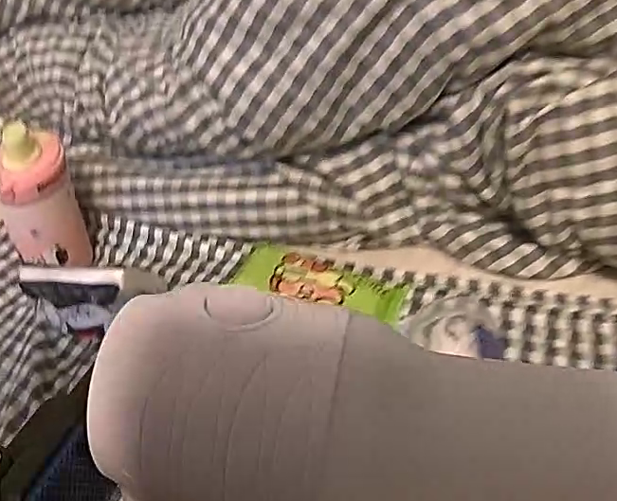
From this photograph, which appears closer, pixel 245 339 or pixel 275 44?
pixel 245 339

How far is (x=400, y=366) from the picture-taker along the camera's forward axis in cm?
8.6

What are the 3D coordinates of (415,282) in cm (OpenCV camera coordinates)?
(9.1, 2.8, 49.8)

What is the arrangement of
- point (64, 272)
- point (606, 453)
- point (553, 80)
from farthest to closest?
point (64, 272) → point (553, 80) → point (606, 453)

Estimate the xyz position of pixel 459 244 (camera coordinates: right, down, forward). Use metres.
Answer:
(0.131, -0.004, 0.501)

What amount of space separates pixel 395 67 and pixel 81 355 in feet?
1.170

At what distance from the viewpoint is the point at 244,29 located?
1.442 feet

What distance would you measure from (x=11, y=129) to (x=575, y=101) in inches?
18.84

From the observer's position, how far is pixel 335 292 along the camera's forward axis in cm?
45.5

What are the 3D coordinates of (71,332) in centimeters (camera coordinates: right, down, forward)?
(-21.7, 7.9, 50.1)

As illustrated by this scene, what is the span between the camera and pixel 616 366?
391 millimetres

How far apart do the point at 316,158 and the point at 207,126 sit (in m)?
0.102

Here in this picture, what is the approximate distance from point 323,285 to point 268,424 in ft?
1.249

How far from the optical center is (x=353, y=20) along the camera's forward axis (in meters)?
0.397

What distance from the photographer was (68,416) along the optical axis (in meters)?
0.091

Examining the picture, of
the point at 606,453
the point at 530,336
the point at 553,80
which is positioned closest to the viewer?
the point at 606,453

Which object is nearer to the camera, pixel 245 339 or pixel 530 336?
pixel 245 339

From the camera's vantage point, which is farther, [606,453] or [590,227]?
[590,227]

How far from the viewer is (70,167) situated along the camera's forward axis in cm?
60.8

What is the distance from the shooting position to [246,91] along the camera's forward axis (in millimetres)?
461

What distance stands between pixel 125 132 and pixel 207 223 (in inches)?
4.68

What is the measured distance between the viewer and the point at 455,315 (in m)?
0.395
